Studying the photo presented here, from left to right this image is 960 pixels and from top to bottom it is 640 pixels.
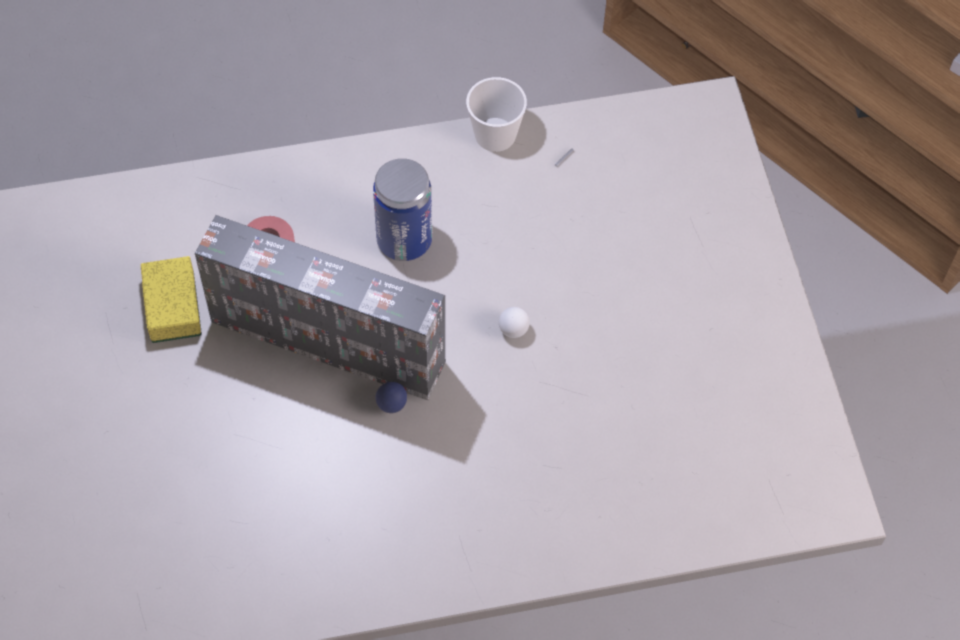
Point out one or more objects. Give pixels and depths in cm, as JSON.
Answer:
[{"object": "sponge", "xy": [170, 299], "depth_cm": 230.7}, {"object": "ball", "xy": [514, 322], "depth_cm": 229.9}]

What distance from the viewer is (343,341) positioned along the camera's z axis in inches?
87.90

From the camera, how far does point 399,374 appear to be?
2.251 metres

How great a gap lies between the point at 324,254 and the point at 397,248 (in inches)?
7.28

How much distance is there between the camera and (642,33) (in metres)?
3.665

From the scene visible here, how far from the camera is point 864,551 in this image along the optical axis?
3.145 m

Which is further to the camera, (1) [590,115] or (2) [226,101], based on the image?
(2) [226,101]

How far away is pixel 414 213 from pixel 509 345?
211 mm

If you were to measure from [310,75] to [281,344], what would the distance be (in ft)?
4.650

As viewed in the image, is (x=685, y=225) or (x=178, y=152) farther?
(x=178, y=152)

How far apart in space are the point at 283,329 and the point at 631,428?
455 mm

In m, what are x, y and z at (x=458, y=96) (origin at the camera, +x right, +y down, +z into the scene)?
(-0.043, -0.446, 3.604)

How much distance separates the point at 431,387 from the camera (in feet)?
7.469

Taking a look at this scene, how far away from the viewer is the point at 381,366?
7.387 feet

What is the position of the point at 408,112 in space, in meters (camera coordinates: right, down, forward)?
(-0.142, -0.412, 3.584)

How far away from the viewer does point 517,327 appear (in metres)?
2.301

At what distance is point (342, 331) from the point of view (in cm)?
221.0

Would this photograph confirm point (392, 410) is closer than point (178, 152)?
Yes
